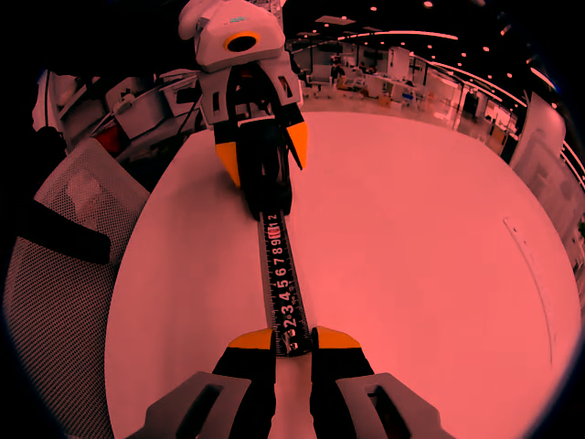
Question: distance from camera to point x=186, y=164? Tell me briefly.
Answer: Maybe 303 mm.

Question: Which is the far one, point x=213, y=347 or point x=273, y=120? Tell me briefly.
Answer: That would be point x=273, y=120.

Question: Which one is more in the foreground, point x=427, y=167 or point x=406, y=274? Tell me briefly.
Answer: Should be point x=406, y=274.

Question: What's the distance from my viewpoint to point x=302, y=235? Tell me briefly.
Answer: It's 182 mm away.

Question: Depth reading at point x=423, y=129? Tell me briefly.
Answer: Somewhere near 406 mm.

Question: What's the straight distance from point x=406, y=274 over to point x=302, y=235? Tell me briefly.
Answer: roughly 104 mm

